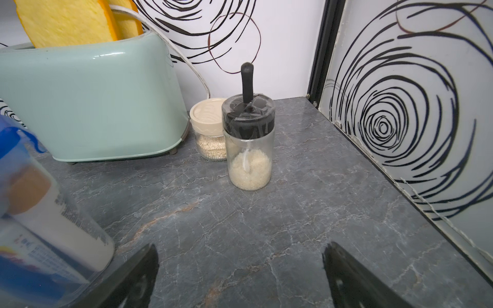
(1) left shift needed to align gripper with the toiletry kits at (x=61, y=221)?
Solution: yes
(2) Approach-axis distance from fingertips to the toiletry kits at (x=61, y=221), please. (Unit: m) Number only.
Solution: 0.03
